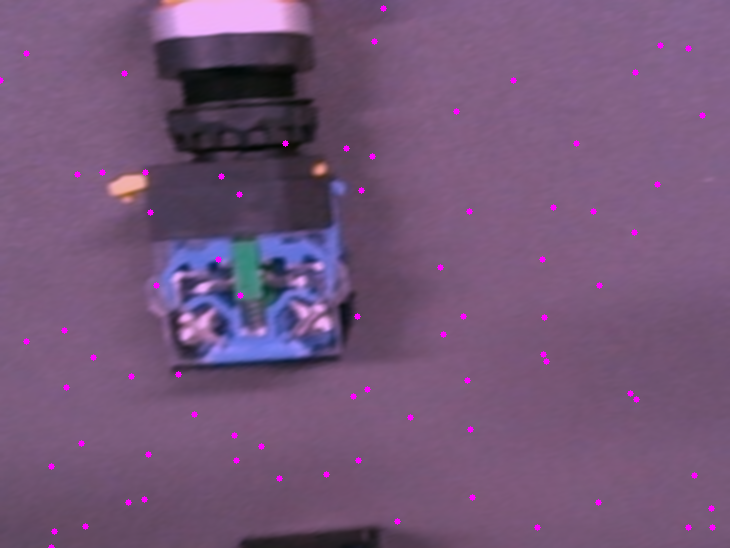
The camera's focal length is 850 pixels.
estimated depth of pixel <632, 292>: 18.5 centimeters
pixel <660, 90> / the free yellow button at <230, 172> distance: 9.2 centimeters
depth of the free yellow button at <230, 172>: 15.9 centimeters
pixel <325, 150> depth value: 18.6 centimeters
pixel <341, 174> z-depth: 18.6 centimeters
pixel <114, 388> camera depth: 19.1 centimeters
